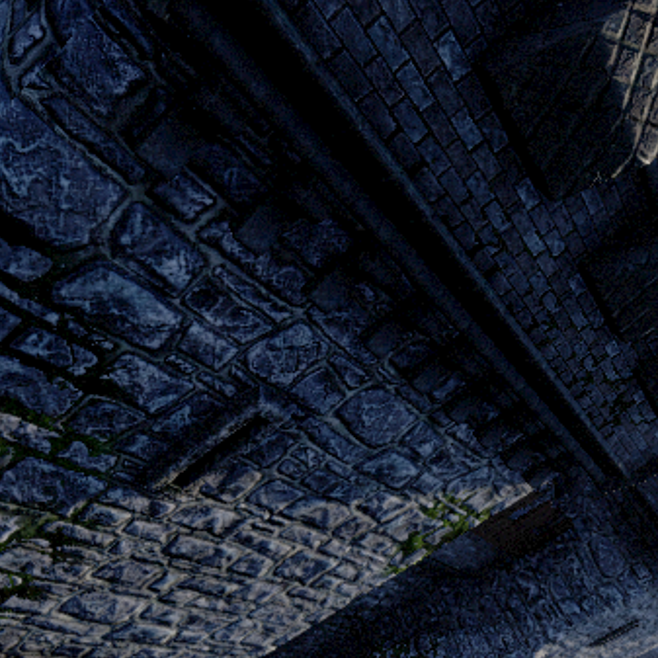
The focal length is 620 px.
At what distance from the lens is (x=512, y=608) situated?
63.9 ft

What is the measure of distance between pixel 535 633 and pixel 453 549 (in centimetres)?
381

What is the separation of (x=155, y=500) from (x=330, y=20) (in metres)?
5.72

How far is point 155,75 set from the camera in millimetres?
4232

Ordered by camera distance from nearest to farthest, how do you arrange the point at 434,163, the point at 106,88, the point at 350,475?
the point at 106,88, the point at 434,163, the point at 350,475

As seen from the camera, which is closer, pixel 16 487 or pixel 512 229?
pixel 512 229

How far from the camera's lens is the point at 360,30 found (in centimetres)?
394

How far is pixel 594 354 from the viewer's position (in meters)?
7.27

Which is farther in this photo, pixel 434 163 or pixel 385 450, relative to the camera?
pixel 385 450

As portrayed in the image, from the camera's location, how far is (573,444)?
349 inches

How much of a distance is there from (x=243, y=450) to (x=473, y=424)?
3.30 metres

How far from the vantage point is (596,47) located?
3.93 metres

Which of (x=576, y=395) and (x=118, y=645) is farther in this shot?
(x=118, y=645)

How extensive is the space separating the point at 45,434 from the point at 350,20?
471 cm

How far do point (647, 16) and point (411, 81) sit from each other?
1.46 m

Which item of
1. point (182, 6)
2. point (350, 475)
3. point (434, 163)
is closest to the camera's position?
point (182, 6)

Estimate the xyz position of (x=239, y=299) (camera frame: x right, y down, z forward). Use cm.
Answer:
(-82, -25, 574)

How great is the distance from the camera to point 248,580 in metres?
9.63

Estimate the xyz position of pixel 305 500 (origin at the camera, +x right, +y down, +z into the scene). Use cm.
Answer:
(-32, 238, 850)

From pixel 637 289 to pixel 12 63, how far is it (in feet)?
18.1

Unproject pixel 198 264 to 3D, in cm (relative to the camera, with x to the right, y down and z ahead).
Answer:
(-110, -53, 534)

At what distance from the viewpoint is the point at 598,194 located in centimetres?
551

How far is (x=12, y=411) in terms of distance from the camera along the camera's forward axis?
5.82 meters
